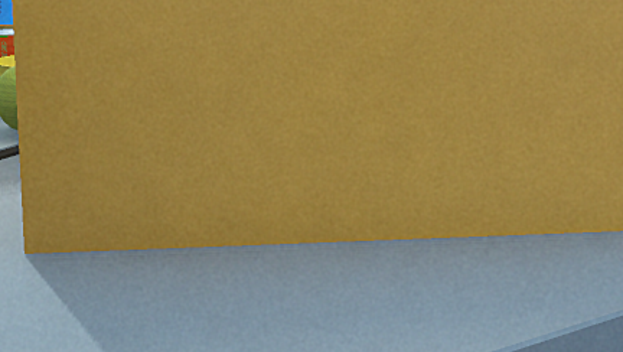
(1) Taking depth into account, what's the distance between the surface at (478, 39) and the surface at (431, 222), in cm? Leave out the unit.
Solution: 11.2
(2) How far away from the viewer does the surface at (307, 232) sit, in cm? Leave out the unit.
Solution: 60.8
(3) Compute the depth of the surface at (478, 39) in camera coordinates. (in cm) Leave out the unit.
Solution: 60.1
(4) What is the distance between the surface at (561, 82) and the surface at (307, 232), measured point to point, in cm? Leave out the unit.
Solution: 17.6
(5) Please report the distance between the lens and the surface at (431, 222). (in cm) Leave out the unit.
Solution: 62.1
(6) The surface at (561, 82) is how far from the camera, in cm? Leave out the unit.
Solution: 61.7
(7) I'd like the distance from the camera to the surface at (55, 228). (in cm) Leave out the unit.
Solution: 57.9
